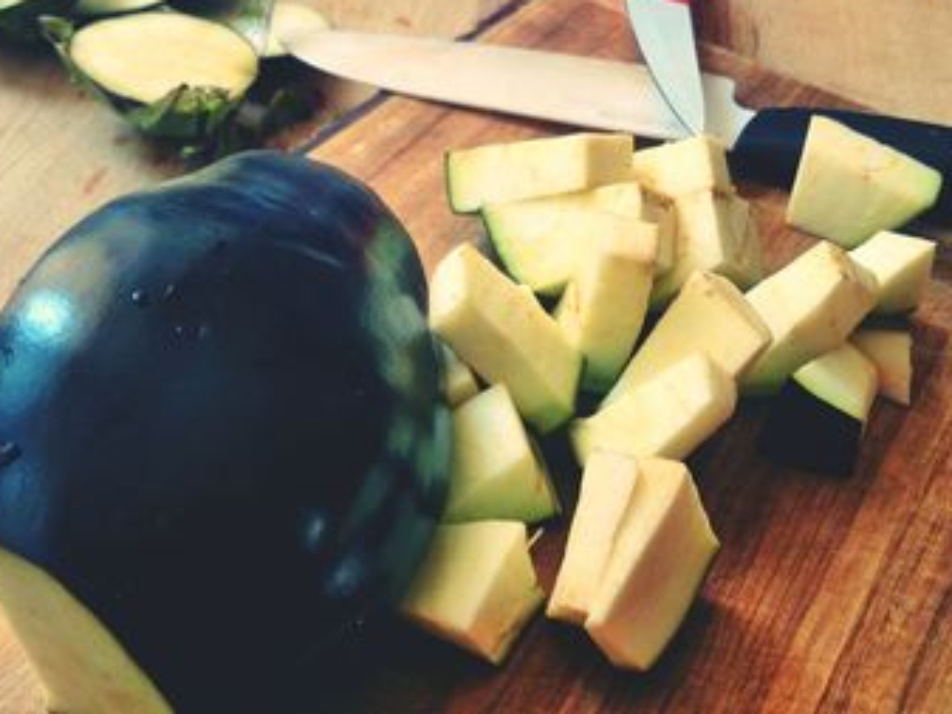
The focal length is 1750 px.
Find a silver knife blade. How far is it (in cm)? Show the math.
Pixel: (518, 83)
Opposite edges: (286, 43), (750, 117)
Size in the image = sqrt((750 - 286)**2 + (117 - 43)**2) = 470 px
True size ~ 13.8 cm
Depth = focal length * true size / size in the image = 1750 * 13.8 / 470 = 51.4 cm
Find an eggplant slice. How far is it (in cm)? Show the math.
Pixel: (162, 69)
Opposite edges: (43, 26), (244, 91)
Size in the image = sqrt((244 - 43)**2 + (91 - 26)**2) = 211 px
True size ~ 6.2 cm
Depth = focal length * true size / size in the image = 1750 * 6.2 / 211 = 51.4 cm
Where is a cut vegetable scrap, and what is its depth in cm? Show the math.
Pixel: (651, 565)
Opposite edges: (622, 667), (682, 464)
Size in the image = sqrt((682 - 622)**2 + (667 - 464)**2) = 212 px
True size ~ 4.5 cm
Depth = focal length * true size / size in the image = 1750 * 4.5 / 212 = 37.1 cm
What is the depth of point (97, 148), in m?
0.524
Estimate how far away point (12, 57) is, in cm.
55.7
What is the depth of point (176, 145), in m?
0.524
